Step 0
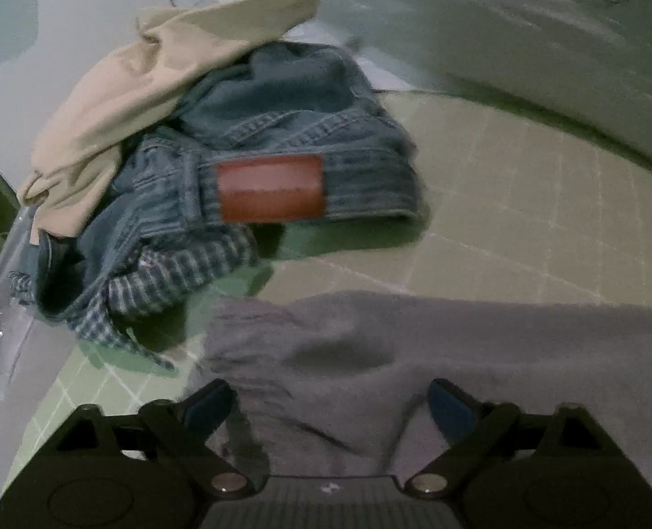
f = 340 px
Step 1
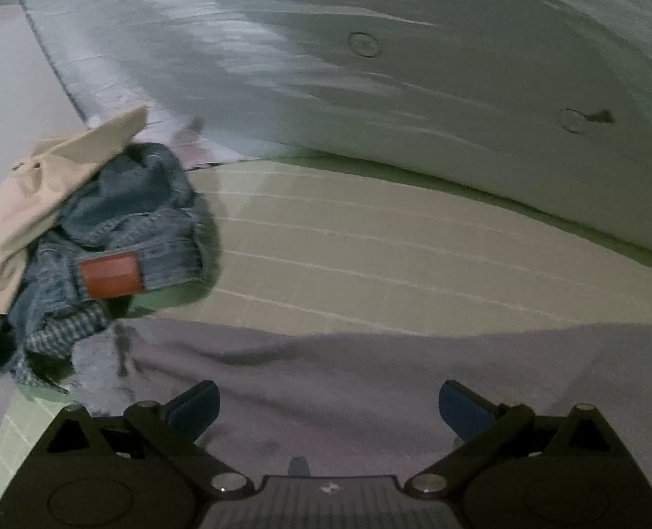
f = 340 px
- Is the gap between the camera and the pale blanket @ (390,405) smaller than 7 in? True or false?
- false
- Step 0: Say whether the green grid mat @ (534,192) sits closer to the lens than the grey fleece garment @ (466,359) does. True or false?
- false
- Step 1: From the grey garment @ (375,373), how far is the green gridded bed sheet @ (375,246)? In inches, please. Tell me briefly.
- Around 5.0 in, point to point.
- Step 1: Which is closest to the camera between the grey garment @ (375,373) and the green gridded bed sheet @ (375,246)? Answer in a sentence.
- The grey garment is closer.
